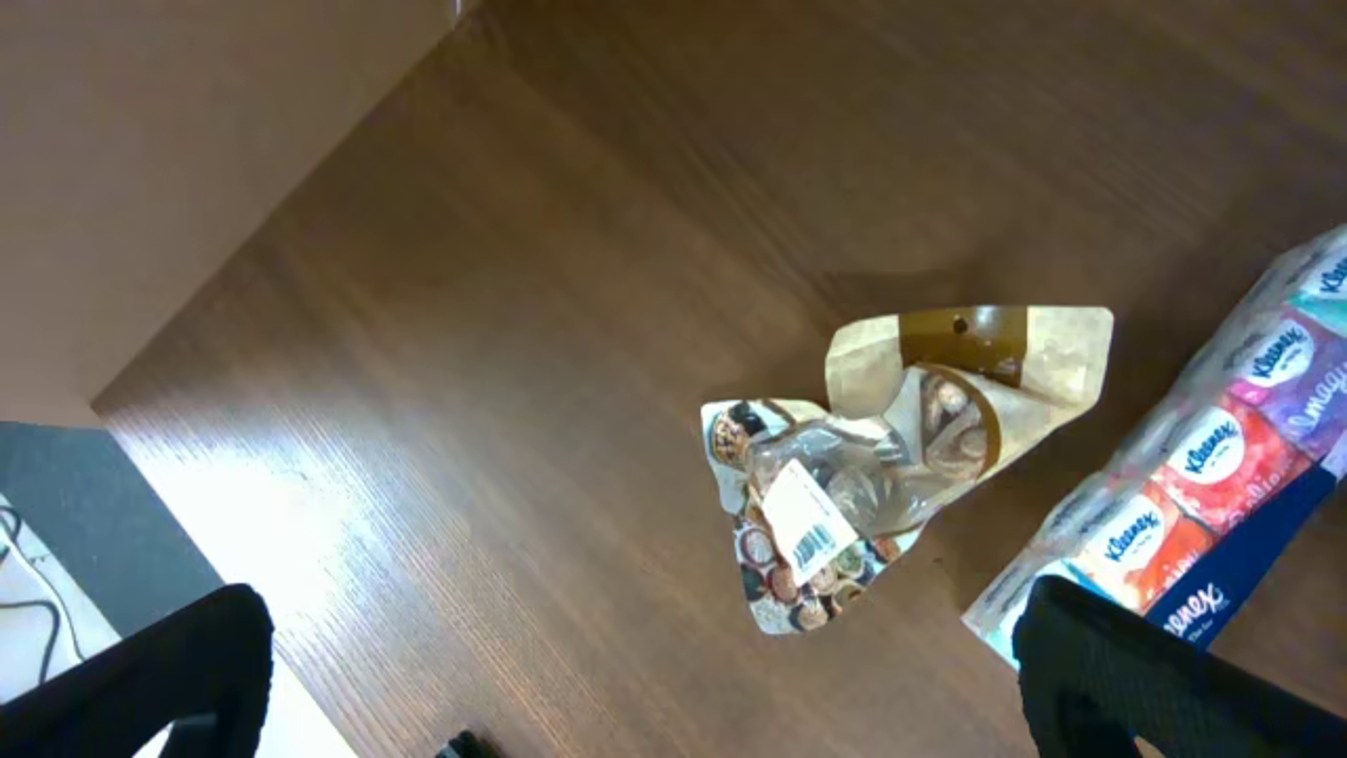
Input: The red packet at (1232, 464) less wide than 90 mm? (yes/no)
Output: Yes
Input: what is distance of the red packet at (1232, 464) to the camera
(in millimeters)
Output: 310
